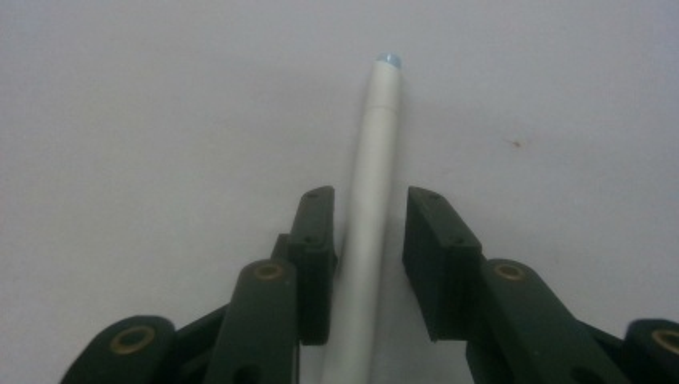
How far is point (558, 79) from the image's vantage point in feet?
0.451

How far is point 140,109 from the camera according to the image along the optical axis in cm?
13.4

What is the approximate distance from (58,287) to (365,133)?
0.361 feet

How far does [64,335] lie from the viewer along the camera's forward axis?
10.0 centimetres

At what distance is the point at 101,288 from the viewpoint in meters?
0.106

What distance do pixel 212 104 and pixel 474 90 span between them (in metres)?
0.102

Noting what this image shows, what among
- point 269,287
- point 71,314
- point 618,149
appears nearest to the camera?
point 269,287

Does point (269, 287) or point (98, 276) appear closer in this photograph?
point (269, 287)

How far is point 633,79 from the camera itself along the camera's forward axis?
13.8cm

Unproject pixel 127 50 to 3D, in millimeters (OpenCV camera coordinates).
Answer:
(-90, -60, 146)

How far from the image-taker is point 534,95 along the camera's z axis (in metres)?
0.135

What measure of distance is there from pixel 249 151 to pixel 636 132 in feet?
0.475

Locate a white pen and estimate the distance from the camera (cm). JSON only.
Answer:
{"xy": [377, 144], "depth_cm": 12.3}

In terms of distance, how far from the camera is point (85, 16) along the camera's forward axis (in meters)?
0.154

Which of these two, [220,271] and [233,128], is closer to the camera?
[220,271]

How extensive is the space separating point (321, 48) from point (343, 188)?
6.4 cm

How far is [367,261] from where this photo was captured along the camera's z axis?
105 millimetres

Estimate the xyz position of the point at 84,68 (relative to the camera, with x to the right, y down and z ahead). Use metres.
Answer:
(-0.105, -0.051, 0.142)
